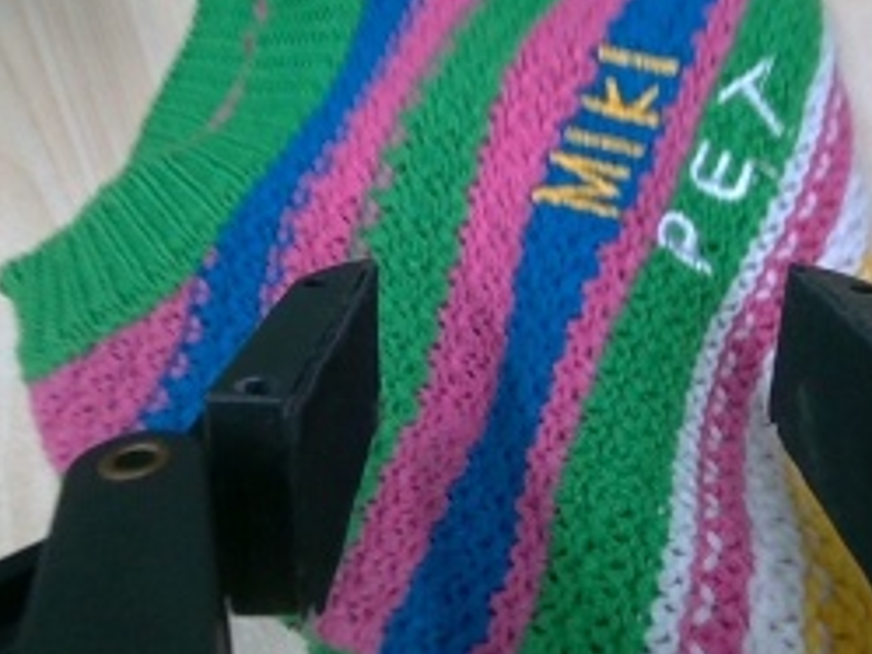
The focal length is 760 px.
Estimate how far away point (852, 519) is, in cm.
7.7
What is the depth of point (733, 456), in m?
0.093
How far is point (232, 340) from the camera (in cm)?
11.1
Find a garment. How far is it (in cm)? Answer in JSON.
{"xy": [502, 92], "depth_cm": 13.1}
